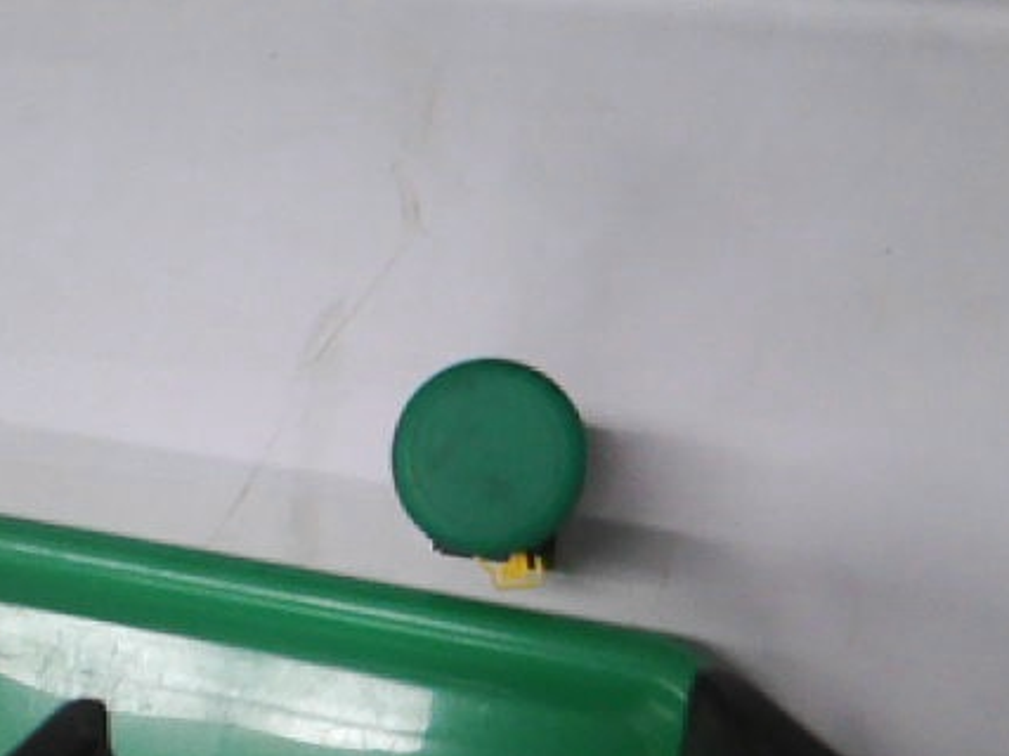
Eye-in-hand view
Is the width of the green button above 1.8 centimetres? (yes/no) Yes
